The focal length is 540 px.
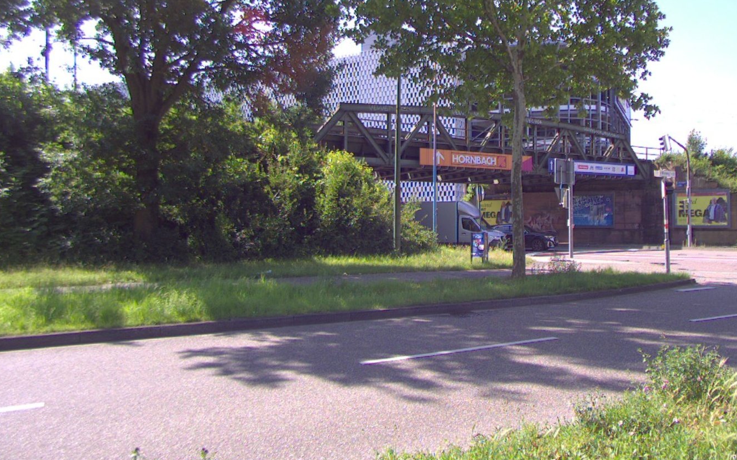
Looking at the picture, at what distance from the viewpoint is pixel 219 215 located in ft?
66.1

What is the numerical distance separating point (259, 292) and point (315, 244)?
11.1 m

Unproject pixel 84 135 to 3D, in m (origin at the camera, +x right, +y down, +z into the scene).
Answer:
(-9.56, -3.11, 19.17)

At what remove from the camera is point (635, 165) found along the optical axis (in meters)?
42.5

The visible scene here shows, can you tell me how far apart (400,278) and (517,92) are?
540 centimetres

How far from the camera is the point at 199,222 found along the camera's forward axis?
21.0 m

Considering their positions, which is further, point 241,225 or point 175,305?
point 241,225

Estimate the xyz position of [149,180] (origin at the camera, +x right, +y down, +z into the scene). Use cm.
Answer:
(-724, -160, 1875)

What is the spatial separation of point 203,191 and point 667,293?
16849mm

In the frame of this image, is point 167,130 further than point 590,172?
No

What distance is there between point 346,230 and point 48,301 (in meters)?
13.9

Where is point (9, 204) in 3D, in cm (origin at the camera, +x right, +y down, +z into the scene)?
(-1185, -83, 1908)

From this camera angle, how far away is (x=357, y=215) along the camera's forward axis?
22.6 m

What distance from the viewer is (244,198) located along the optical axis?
2264cm

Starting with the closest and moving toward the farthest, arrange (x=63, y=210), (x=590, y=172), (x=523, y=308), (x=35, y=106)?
(x=523, y=308) < (x=63, y=210) < (x=35, y=106) < (x=590, y=172)

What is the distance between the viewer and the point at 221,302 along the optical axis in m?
9.20

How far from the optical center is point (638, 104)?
585 inches

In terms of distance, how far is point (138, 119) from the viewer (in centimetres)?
1946

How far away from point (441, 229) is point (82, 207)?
1863 cm

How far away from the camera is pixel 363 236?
2264 cm

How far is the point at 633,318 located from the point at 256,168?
18036mm

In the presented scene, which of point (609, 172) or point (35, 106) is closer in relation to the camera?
point (35, 106)

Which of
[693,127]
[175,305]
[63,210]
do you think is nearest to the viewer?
[175,305]
